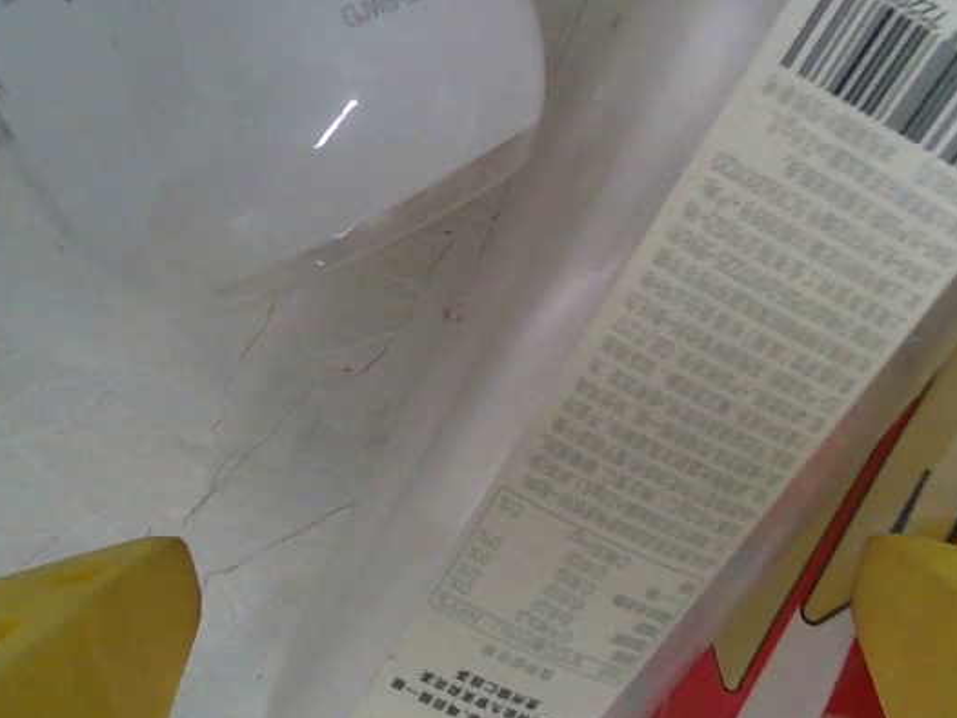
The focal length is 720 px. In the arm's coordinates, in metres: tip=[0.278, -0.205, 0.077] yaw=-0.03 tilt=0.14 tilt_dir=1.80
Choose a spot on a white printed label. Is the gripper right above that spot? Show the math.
White printed label: pixel (890, 117)
Spot straight below the gripper: (525, 566)
Error right in the picture ≈ 0.037 m
Error up in the picture ≈ 0.057 m
Picture right, in the arm's axes = (cos(yaw), sin(yaw)) = (cos(-0.03), sin(-0.03)) = (1.000, -0.030)
Picture up, in the arm's axes = (-sin(yaw), cos(yaw)) = (0.030, 1.000)
Move = error right · picture right + error up · picture up = 0.037 · (1.000, -0.030) + 0.057 · (0.030, 1.000) = (0.039, 0.056) m
New position = tip + move = (0.278, -0.205) + (0.039, 0.056) = (0.317, -0.149) m
Length of the move = √(0.039² + 0.056²) = 0.068 m
Lined up (within 0.02 m)? 0.068 ≥ 0.02, so no
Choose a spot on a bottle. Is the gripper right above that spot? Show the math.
Bottle: pixel (843, 113)
Spot straight below the gripper: (525, 566)
Error right in the picture ≈ 0.033 m
Error up in the picture ≈ 0.058 m
Picture right, in the arm's axes = (cos(yaw), sin(yaw)) = (cos(-0.03), sin(-0.03)) = (1.000, -0.030)
Picture up, in the arm's axes = (-sin(yaw), cos(yaw)) = (0.030, 1.000)
Move = error right · picture right + error up · picture up = 0.033 · (1.000, -0.030) + 0.058 · (0.030, 1.000) = (0.035, 0.057) m
New position = tip + move = (0.278, -0.205) + (0.035, 0.057) = (0.313, -0.148) m
Length of the move = √(0.035² + 0.057²) = 0.067 m
Lined up (within 0.02 m)? 0.067 ≥ 0.02, so no
